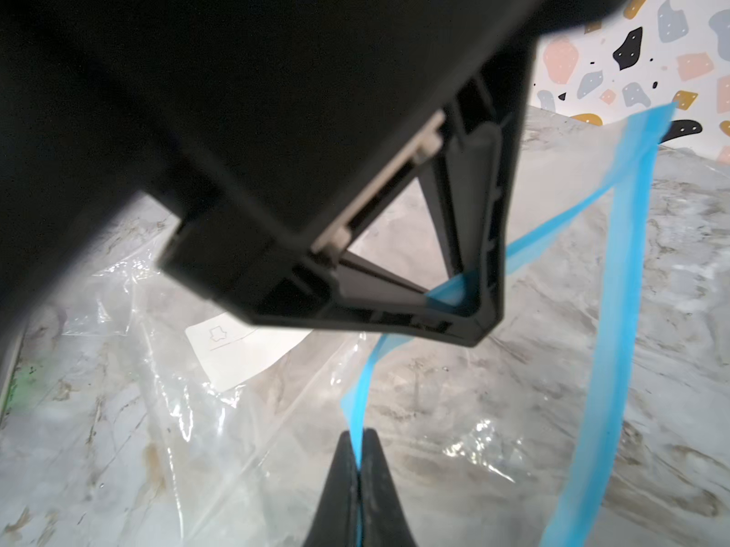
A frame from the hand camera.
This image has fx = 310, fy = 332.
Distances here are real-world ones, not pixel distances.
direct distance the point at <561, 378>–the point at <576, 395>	1.2 centimetres.
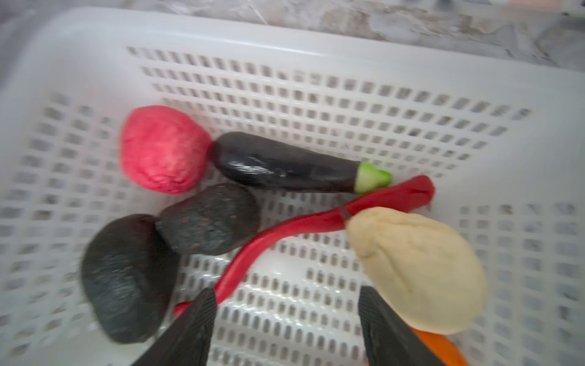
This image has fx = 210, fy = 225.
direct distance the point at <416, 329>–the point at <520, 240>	8.5 centimetres.
